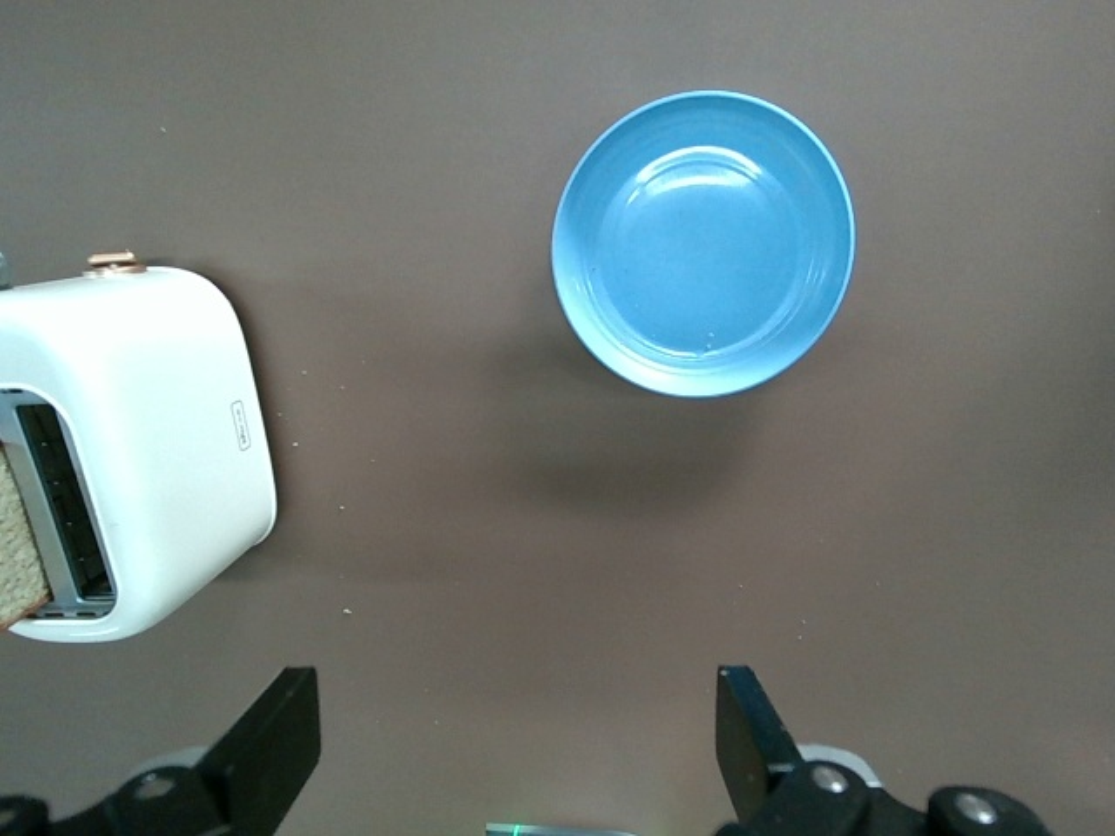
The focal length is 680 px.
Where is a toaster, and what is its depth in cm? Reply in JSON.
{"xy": [133, 436], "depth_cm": 40.0}
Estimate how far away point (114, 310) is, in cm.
40.7
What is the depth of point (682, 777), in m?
0.617
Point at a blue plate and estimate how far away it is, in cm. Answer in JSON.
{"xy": [706, 227], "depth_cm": 46.2}
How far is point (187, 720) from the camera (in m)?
0.660
